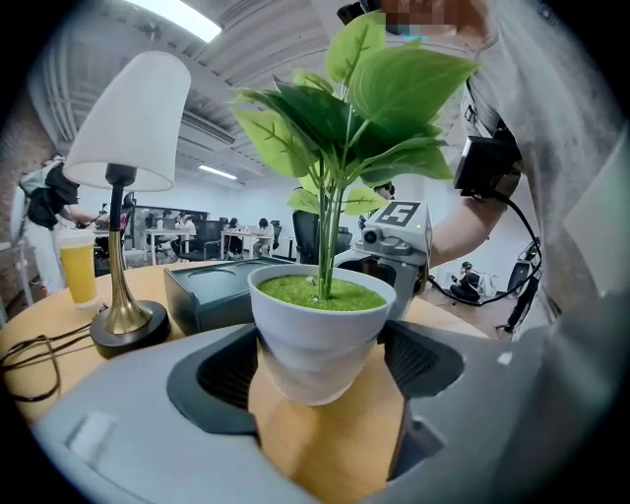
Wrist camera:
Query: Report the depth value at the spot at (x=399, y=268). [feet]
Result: 0.5 ft.
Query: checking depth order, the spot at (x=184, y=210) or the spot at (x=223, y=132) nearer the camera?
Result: The spot at (x=223, y=132).
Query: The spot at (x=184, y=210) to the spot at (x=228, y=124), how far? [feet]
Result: 10.2 ft.
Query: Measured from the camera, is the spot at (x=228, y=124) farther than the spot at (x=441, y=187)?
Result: No.
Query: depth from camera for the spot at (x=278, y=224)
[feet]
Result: 14.4 ft.
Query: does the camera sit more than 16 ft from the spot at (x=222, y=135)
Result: No.
